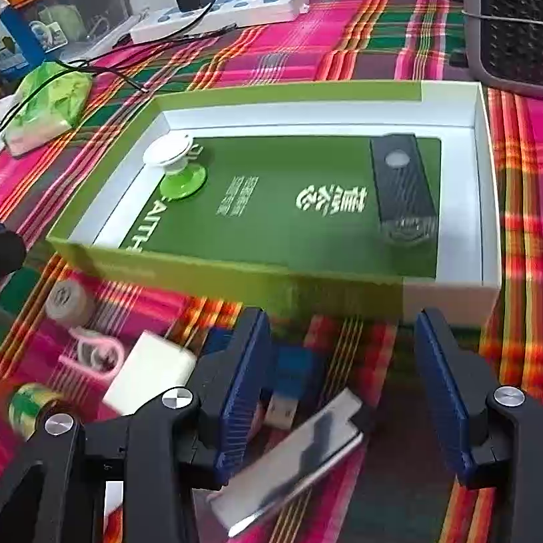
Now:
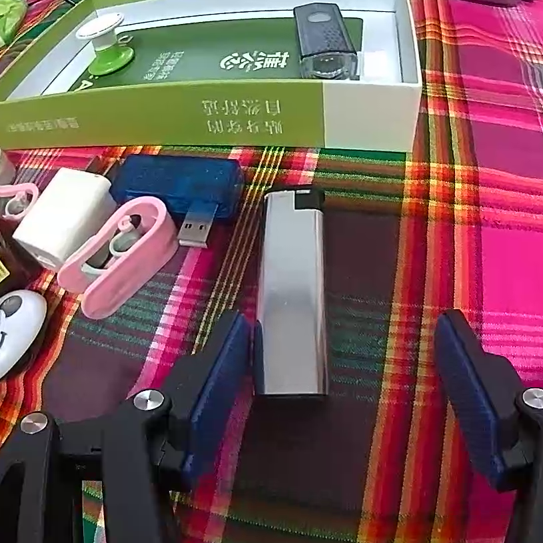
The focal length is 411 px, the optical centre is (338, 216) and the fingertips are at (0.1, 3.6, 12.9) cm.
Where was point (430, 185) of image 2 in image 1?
[501, 368]
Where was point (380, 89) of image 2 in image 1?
[462, 291]
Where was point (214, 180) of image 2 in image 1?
[297, 370]
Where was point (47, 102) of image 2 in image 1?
[125, 256]
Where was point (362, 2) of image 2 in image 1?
[440, 118]
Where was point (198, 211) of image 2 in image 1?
[282, 397]
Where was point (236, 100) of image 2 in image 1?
[316, 286]
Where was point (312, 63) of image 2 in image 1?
[392, 226]
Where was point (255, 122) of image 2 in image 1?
[335, 303]
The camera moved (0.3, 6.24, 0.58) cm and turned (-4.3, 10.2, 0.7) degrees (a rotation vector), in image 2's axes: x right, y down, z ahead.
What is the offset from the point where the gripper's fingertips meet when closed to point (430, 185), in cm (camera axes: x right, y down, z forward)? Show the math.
Match in image 1: (501, 368)
Lens distortion: too large to triangulate
Depth by eye ≈ 16.0 cm
Right of the camera = (x - centre x) * depth / focal length = (430 - 338) * 16.0 / 411 = 3.6 cm
Down from the camera = (y - centre y) * depth / focal length = (185 - 216) * 16.0 / 411 = -1.2 cm
Offset = (right, down, depth) - fingertips = (3.6, -1.2, 16.0) - (0.1, 3.6, 12.9) = (3.5, -4.8, 3.1) cm
Between the fingers? no
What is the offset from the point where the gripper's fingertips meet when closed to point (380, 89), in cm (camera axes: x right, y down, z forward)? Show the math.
Match in image 1: (462, 291)
Lens distortion: small
Corrected for the turn = (462, 291) rotated by (4.3, -10.2, -0.7) degrees = (385, 256)
Disparity in y = 256 - 89 = 167 px
Pixels from centre = 256 - 216 = 40 px
Depth = (focal length * move down - pixels from centre * move ahead) / disparity = (411 * 6.24 - 40 * 0.58) / 167 = (2564.64 - 23.2) / 167 = 2541.44 / 167 = 15.2 cm
Right of the camera ≈ 1.6 cm
Down from the camera ≈ -4.9 cm
Offset = (right, down, depth) - fingertips = (1.6, -4.9, 15.2) - (0.1, 3.6, 12.9) = (1.5, -8.5, 2.3) cm
Between the fingers? no
